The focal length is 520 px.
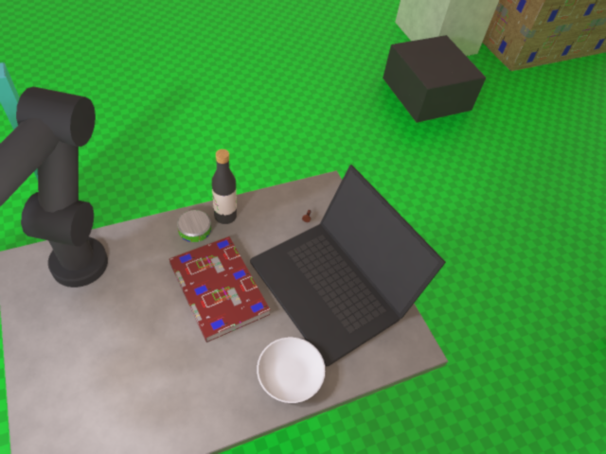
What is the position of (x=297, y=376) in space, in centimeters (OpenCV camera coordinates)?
(-1.1, 32.7, 112.9)

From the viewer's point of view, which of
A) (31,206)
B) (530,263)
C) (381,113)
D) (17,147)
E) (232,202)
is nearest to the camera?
(17,147)

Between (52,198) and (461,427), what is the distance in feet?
5.155

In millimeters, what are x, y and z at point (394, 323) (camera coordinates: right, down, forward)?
(217, 230, 1228)

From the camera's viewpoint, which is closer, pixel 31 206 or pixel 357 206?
pixel 31 206

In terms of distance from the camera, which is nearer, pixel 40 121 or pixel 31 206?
pixel 40 121

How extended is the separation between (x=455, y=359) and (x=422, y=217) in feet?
2.343

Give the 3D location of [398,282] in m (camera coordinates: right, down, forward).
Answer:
(0.223, 0.130, 1.211)

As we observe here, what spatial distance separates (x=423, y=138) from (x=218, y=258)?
1841mm

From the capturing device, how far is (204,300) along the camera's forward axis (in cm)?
119.9

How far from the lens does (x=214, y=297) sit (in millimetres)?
1205

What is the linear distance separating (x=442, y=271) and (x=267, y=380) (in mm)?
1366

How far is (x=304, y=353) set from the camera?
45.53 inches

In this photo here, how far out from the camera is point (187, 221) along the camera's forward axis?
4.323 feet

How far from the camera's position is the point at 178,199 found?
94.46 inches

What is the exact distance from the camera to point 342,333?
1192 millimetres

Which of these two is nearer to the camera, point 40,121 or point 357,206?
point 40,121

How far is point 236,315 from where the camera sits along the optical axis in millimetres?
1182

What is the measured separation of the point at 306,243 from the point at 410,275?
29.2cm

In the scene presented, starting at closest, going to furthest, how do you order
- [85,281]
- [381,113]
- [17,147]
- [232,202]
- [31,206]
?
[17,147] < [31,206] < [85,281] < [232,202] < [381,113]

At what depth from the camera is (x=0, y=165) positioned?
0.945 metres

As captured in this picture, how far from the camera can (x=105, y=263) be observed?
4.071 ft

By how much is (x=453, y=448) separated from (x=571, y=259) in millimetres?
1102
